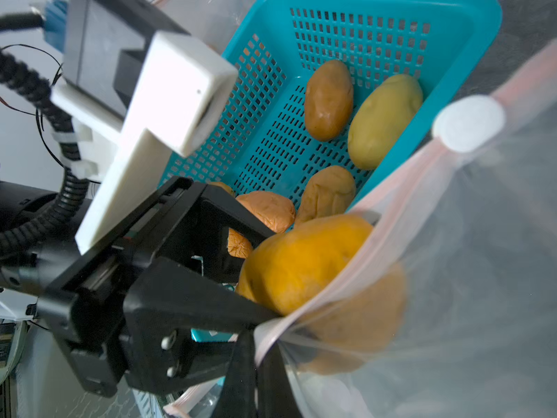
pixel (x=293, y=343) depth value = 93 mm
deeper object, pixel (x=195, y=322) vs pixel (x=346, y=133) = Pixel (x=346, y=133)
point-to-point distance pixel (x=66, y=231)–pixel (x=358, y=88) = 321 mm
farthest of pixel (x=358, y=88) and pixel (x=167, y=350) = Pixel (x=358, y=88)
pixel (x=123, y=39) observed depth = 61 mm
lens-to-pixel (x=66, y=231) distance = 103 mm
